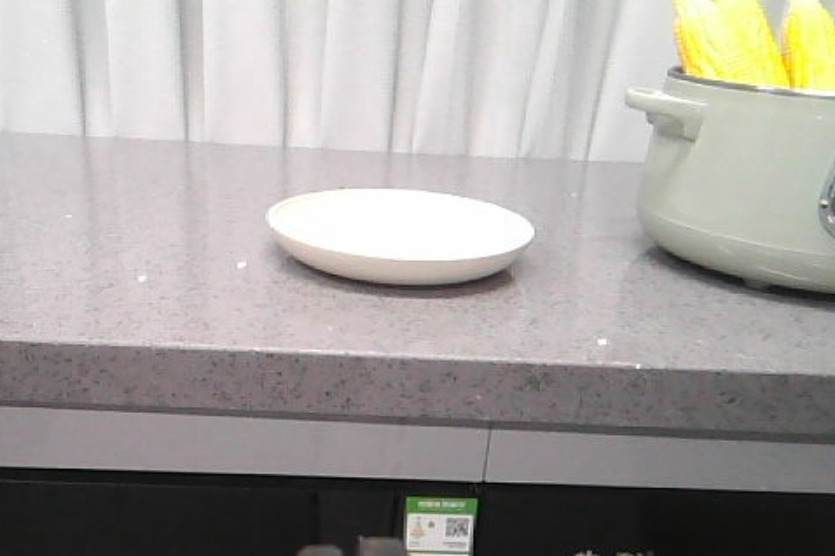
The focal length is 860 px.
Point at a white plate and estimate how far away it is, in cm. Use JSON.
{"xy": [400, 231], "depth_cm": 69.5}
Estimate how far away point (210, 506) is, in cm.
53.4
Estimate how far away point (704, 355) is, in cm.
50.1
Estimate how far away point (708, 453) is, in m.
0.52
